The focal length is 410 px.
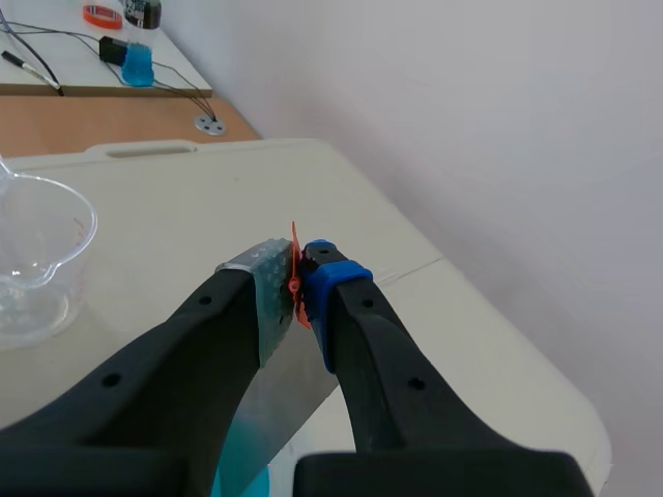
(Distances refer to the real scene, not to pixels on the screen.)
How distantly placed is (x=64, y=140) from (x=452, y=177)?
0.679 metres

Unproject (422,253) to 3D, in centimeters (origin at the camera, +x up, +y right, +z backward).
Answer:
(-0.9, 10.5, -51.1)

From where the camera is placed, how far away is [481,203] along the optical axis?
0.622 m

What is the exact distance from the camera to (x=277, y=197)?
0.482 metres

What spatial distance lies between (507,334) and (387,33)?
50.4cm

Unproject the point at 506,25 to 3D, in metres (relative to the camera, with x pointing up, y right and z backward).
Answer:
(0.294, 0.223, -0.533)

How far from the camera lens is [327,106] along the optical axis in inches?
31.27

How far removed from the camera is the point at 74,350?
27.9 centimetres

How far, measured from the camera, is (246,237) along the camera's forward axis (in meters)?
0.418

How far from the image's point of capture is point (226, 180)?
18.41 inches

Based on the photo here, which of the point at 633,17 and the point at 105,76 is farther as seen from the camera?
the point at 105,76

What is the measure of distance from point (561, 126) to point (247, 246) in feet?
1.392

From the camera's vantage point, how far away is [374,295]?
0.095 metres

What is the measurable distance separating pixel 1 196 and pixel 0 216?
0.051 ft

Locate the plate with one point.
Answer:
[271, 405]

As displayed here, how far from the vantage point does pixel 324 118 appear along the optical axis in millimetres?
807

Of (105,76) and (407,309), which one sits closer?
(407,309)

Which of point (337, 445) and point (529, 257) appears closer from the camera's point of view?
point (337, 445)
